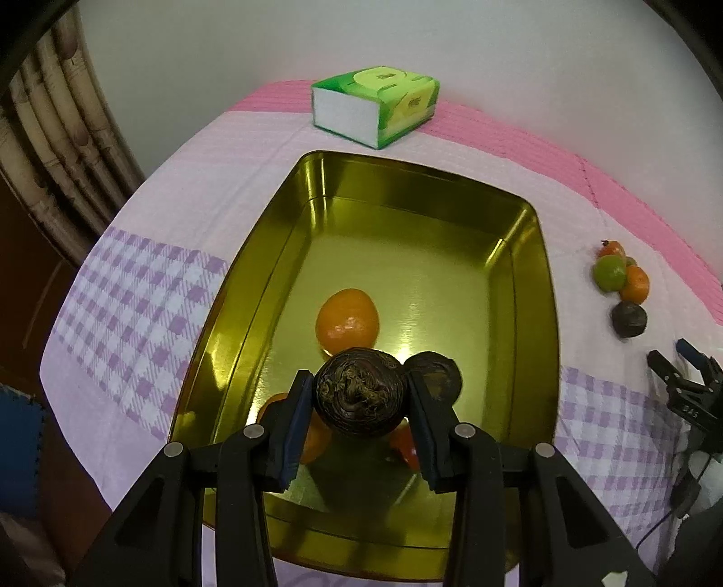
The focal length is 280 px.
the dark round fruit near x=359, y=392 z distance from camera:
3.9 inches
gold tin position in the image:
x=540, y=289
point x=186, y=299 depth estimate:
6.8 inches
